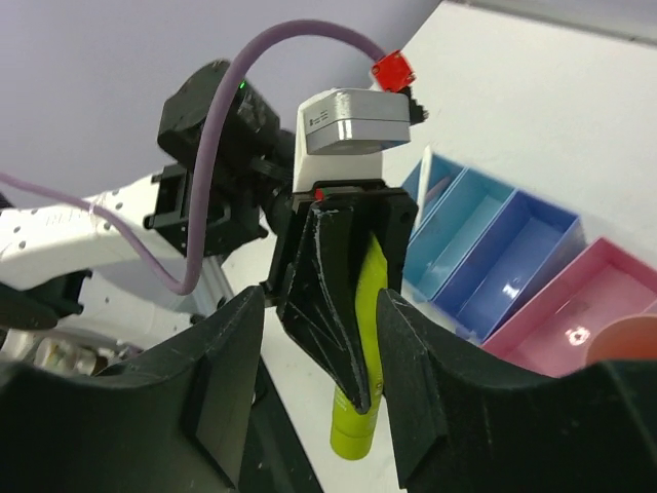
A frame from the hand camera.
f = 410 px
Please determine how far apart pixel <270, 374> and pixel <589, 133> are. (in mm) 582 mm
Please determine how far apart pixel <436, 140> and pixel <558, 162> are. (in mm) 195 mm
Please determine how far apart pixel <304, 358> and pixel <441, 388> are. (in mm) 602 mm
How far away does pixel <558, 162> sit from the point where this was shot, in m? 0.513 m
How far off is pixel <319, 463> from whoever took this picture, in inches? 21.9 in
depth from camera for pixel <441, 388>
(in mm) 67 mm
